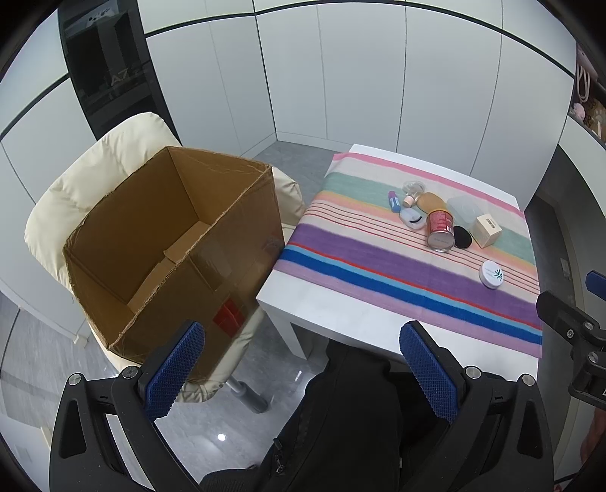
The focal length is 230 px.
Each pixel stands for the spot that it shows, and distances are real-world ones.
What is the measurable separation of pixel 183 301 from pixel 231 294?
0.313 feet

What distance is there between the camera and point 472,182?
1.627 feet

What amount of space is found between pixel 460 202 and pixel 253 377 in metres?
0.788

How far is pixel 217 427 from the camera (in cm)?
59.0

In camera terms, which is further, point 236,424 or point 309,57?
point 309,57

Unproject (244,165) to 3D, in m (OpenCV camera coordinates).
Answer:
(-0.082, -0.132, 0.316)

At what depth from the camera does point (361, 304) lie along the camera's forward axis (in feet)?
1.120

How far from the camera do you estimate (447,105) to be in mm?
804

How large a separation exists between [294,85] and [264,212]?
132.5 centimetres

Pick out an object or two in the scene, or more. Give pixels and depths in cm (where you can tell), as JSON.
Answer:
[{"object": "empty cardboard box", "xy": [171, 242], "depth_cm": 48.3}, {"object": "cream padded chair", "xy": [95, 178]}]

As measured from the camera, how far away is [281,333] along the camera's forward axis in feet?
1.703

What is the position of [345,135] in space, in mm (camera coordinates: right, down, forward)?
(278, -755, 1301)

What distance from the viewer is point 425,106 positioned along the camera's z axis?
2.899ft

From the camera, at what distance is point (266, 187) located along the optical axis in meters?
0.291

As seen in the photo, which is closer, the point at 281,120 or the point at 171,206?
the point at 171,206

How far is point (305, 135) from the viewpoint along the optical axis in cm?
146.3

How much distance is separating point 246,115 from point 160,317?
1442 mm

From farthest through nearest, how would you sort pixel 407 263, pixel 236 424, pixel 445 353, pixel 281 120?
pixel 281 120 → pixel 236 424 → pixel 407 263 → pixel 445 353
